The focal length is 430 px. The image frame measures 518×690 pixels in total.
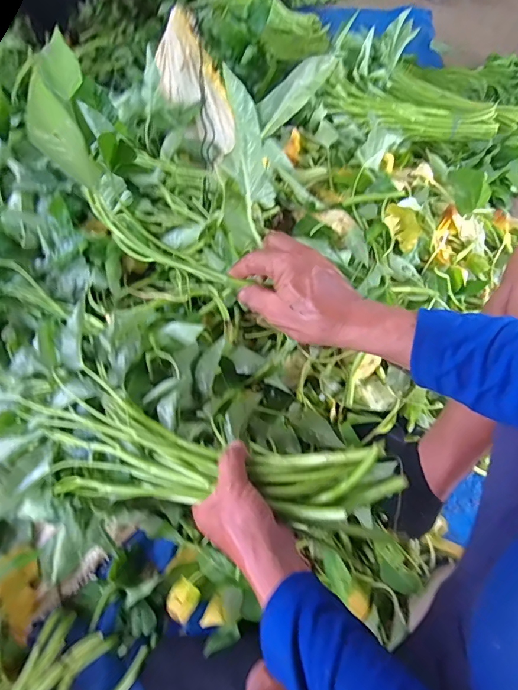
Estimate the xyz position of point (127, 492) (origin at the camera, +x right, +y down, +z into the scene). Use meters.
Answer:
(-0.151, 0.170, 0.489)

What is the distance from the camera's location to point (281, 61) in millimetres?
1257

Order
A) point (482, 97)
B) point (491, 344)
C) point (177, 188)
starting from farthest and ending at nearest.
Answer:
point (482, 97), point (177, 188), point (491, 344)

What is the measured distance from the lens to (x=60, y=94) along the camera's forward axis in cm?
45.1

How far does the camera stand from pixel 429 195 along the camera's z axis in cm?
89.5

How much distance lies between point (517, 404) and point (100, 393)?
0.466 metres

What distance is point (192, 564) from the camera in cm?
65.5

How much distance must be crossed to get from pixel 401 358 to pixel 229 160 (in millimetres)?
267

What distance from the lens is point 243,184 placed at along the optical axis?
44.2 cm

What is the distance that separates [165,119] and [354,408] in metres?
0.726

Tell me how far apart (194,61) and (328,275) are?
2.479 feet

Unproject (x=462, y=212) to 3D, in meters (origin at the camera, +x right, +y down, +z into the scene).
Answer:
(0.404, -0.263, 0.844)

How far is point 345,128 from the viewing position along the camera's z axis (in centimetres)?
105.1

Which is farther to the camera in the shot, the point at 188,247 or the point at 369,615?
the point at 188,247

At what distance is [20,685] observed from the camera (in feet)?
1.768

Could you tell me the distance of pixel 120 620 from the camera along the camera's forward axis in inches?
25.68

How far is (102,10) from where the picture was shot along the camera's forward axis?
138.6cm

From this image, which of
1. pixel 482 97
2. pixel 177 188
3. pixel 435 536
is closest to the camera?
pixel 435 536

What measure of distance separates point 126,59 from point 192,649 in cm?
153.9

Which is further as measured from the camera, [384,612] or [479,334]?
[384,612]

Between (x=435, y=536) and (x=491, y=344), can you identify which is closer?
(x=491, y=344)

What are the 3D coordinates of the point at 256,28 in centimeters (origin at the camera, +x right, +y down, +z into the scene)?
(-0.6, -89.1, 119.6)

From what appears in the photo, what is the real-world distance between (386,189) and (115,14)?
1150mm
